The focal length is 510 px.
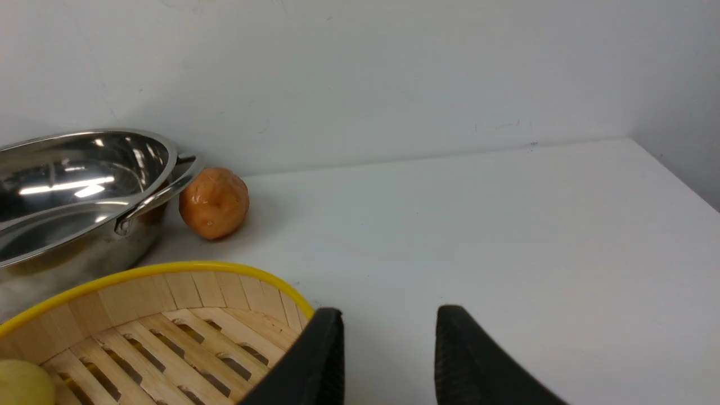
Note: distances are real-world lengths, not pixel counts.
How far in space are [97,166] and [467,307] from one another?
0.439 meters

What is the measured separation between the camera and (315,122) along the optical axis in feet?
1.902

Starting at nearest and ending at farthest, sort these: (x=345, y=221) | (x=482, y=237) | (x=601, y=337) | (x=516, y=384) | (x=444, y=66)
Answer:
(x=516, y=384) → (x=601, y=337) → (x=482, y=237) → (x=345, y=221) → (x=444, y=66)

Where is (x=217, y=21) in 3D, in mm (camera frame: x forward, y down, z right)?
(518, -192, -154)

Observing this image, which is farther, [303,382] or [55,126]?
[55,126]

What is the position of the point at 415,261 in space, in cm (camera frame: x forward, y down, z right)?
(42.3, 4.2, 3.8)

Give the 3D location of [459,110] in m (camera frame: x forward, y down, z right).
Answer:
(0.570, -0.113, 0.099)

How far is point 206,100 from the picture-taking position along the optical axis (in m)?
0.566

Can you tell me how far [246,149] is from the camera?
0.600m

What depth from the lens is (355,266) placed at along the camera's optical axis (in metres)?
0.427

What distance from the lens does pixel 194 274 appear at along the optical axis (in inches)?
13.90

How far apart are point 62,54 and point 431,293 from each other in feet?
1.508

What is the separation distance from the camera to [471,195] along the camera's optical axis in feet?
1.661

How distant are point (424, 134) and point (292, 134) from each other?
152 millimetres

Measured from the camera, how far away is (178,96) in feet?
1.847

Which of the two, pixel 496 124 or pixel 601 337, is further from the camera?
pixel 496 124

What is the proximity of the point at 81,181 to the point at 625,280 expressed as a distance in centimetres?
55.1

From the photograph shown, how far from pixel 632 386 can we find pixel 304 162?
1.377 feet

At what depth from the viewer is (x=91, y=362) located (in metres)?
0.333

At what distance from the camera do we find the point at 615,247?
40.9cm

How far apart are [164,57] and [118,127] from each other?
106mm

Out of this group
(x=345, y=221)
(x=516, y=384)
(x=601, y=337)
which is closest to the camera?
(x=516, y=384)

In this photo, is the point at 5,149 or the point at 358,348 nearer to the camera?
the point at 358,348
